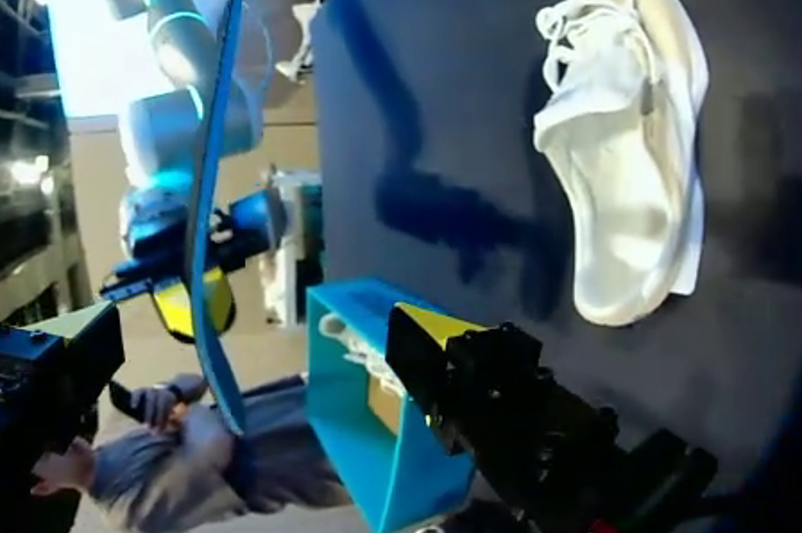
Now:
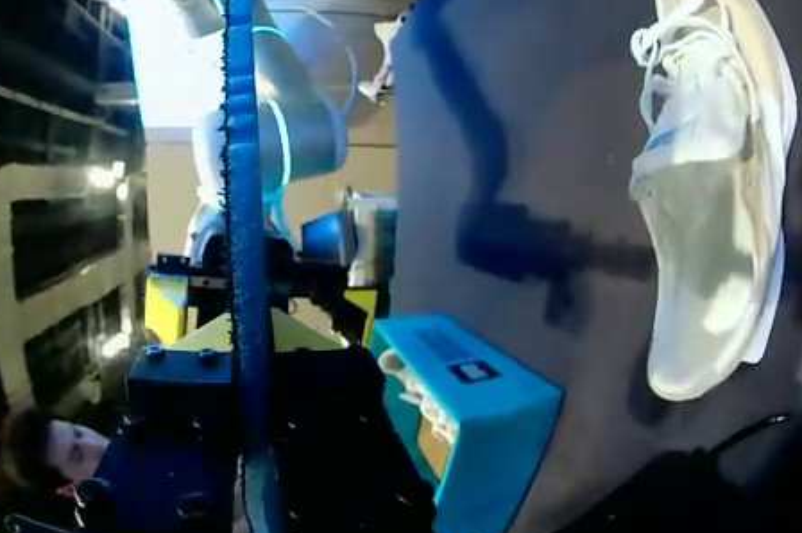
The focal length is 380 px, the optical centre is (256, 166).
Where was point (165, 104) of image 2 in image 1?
[88, 93]
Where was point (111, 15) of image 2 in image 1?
[30, 5]
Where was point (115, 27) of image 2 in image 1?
[33, 18]
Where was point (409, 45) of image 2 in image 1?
[327, 25]
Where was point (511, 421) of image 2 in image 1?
hidden
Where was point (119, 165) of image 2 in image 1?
[42, 159]
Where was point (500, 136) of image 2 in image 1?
[415, 109]
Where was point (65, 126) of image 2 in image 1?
out of view
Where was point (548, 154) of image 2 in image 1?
[462, 123]
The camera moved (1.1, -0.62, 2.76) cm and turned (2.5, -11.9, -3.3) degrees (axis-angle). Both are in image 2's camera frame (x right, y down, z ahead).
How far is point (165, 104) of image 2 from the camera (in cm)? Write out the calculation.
Same point in image 1: (88, 93)
Lens distortion: too large to triangulate
Depth by eye ≈ 204.3 cm
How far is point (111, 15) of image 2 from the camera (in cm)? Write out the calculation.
Same point in image 1: (30, 5)
Lens distortion: too large to triangulate
Depth by eye ≈ 517.0 cm
